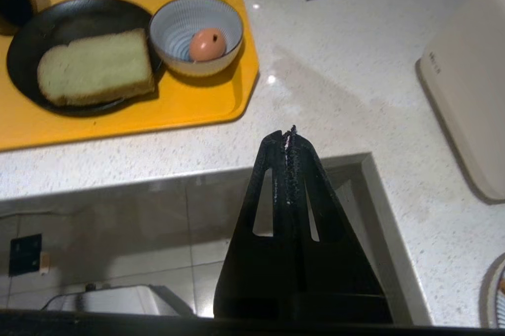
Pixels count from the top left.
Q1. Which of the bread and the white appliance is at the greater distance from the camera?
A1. the bread

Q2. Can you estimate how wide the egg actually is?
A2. 1.8 in

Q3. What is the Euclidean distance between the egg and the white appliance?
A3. 13.2 in

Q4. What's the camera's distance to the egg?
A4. 16.0 in

